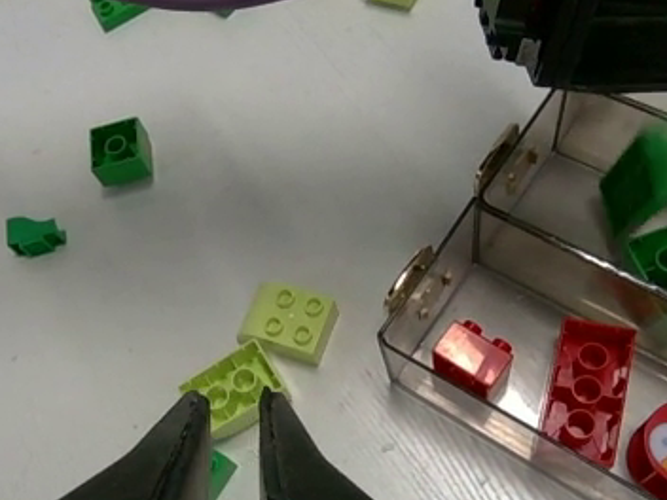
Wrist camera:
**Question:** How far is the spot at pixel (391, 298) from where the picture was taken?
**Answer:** 13.7 inches.

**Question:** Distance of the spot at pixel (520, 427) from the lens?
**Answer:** 12.2 inches.

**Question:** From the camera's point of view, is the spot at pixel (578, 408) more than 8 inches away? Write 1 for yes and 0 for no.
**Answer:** 1

